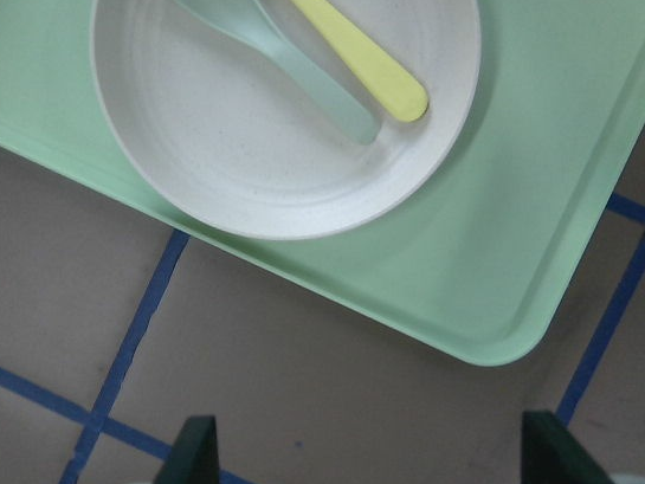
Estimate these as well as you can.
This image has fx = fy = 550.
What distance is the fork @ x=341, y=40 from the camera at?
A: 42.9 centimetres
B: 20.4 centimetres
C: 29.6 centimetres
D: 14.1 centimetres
C: 29.6 centimetres
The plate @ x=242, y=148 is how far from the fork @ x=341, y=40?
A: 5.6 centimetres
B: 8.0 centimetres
B: 8.0 centimetres
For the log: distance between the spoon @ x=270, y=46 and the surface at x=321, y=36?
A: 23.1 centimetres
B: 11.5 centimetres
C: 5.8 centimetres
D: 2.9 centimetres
D: 2.9 centimetres
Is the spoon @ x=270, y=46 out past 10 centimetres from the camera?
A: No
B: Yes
B: Yes
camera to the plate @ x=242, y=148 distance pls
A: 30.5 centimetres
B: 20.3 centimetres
A: 30.5 centimetres
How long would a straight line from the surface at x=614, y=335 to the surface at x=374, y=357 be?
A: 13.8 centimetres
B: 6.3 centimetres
A: 13.8 centimetres
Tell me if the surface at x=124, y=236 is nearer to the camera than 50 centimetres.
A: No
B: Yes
B: Yes
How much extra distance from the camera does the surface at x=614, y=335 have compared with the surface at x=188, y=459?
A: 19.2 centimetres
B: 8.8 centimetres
A: 19.2 centimetres
